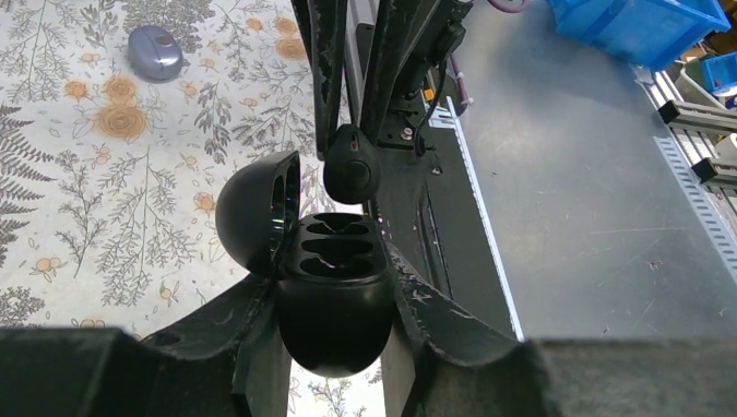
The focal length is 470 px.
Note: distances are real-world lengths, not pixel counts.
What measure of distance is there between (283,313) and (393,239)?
376mm

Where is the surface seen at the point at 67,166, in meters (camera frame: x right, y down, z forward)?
(-0.263, -0.037, 0.391)

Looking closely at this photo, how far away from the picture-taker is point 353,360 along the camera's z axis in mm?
91

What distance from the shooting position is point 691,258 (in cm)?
59.8

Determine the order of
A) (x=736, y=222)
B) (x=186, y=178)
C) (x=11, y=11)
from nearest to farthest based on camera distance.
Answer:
1. (x=186, y=178)
2. (x=11, y=11)
3. (x=736, y=222)

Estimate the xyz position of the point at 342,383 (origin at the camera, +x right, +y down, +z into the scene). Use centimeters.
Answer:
(-2.1, 14.0, 37.9)

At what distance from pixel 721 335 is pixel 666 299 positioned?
0.233 feet

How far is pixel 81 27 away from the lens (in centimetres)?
47.1

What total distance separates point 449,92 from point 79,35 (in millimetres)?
431

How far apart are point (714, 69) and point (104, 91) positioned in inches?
114.40

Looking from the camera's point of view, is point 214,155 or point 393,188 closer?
point 214,155

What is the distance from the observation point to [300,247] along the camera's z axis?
0.105 m

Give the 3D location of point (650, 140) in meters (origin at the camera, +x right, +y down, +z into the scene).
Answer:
(0.412, -0.101, 0.704)

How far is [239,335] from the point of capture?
0.075 metres

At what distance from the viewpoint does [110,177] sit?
39.9 centimetres

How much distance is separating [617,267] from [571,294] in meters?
0.084

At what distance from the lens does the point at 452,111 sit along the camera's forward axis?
59.1 cm

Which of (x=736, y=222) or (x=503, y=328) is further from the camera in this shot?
(x=736, y=222)

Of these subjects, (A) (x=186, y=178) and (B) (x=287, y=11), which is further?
(B) (x=287, y=11)

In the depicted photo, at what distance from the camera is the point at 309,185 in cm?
46.6

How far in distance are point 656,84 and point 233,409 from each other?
920mm

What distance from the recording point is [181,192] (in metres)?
0.415

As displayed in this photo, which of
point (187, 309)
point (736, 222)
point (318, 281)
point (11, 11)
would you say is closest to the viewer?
point (318, 281)
